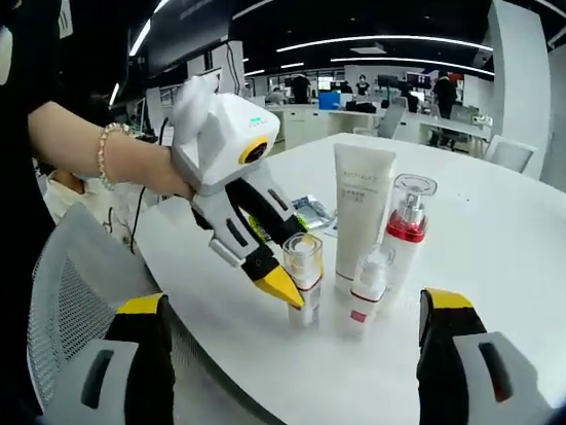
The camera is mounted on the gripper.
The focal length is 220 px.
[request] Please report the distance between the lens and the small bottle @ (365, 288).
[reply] It's 6.4 in away.
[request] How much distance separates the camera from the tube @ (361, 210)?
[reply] The camera is 8.0 in from the tube @ (361, 210).
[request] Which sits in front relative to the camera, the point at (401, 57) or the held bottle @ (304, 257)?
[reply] That would be the held bottle @ (304, 257).
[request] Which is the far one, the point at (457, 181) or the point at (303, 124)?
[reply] The farther one is the point at (303, 124).
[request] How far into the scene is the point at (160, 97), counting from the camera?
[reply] Close to 161.6 in.
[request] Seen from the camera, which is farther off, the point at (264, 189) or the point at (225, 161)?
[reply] The farther one is the point at (264, 189).
